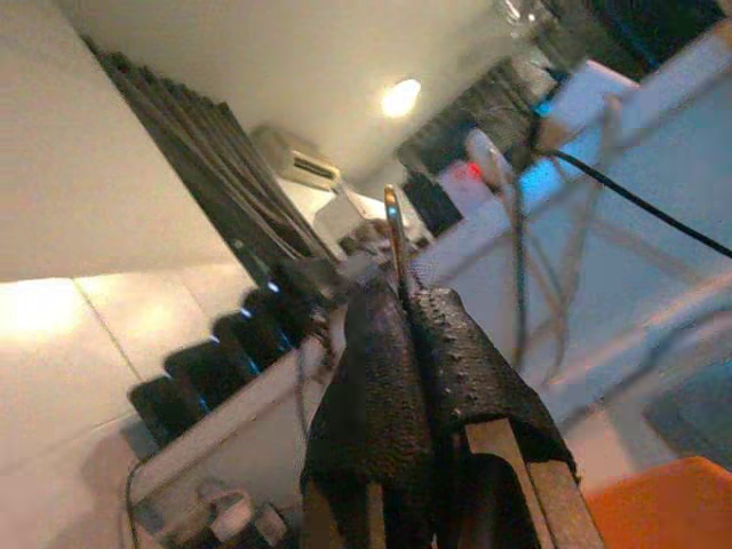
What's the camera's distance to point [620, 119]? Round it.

44 centimetres.

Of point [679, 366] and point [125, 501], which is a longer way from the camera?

Point [125, 501].

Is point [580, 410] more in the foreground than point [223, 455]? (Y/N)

Y.

